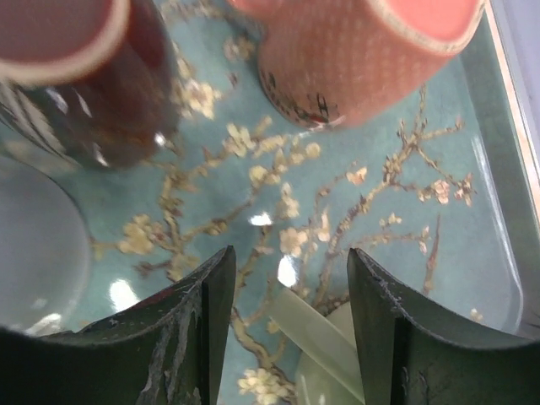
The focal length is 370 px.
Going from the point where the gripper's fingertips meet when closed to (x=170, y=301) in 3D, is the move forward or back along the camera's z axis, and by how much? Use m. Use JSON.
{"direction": "back", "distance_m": 0.057}

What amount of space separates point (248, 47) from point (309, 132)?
0.168 feet

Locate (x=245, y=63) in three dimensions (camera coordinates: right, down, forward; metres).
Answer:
(-0.012, -0.068, 0.181)

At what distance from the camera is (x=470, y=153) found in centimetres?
21.8

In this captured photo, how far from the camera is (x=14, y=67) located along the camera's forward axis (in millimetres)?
83

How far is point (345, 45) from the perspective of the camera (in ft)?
0.393

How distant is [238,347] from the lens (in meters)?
0.186

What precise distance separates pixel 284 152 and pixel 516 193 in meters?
0.155

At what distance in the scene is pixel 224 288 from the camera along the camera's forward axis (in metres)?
0.121

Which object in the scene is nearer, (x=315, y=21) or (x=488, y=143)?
(x=315, y=21)

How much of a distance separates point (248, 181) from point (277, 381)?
10.7cm

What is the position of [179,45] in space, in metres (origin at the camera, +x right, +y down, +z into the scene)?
(-0.042, -0.073, 0.173)

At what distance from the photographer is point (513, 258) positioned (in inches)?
9.08

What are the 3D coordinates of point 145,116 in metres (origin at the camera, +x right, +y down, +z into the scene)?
(-0.043, -0.030, 0.132)

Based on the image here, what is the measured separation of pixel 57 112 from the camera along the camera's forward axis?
0.321 feet

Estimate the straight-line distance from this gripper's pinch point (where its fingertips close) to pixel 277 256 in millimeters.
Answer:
41

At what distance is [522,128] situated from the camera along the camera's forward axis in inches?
8.26

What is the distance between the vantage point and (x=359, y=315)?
115 mm

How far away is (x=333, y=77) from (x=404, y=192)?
9.9 centimetres

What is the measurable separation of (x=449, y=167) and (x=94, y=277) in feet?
0.658

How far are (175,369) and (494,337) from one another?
0.197 ft

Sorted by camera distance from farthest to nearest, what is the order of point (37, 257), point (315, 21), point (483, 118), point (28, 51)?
point (483, 118), point (37, 257), point (315, 21), point (28, 51)

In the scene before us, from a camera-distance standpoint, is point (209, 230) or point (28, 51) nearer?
point (28, 51)

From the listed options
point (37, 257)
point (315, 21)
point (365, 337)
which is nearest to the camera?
point (365, 337)

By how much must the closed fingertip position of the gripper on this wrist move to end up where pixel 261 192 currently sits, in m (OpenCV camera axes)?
(-0.013, -0.026, 0.037)

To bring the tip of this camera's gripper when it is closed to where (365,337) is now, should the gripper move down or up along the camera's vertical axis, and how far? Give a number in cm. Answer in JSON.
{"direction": "down", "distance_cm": 1.8}
